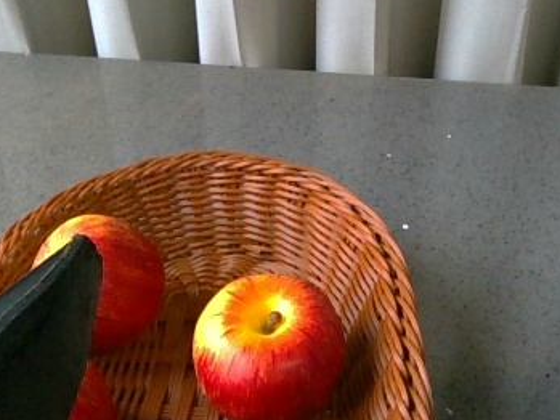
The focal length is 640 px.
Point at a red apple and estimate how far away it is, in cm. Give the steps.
Location: (270, 343)
Endpoints: (193, 351), (344, 351)
Span in pixels = 344 - 193 = 151 px
Physical span ≈ 7.0 cm
Distance from the camera = focal length × physical span / span in pixels = 640 × 7.0 / 151 = 29.7 cm
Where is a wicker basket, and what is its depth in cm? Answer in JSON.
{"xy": [227, 215], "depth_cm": 43.3}
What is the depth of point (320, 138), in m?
0.584
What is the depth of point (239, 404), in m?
0.284
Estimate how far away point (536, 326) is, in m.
0.398
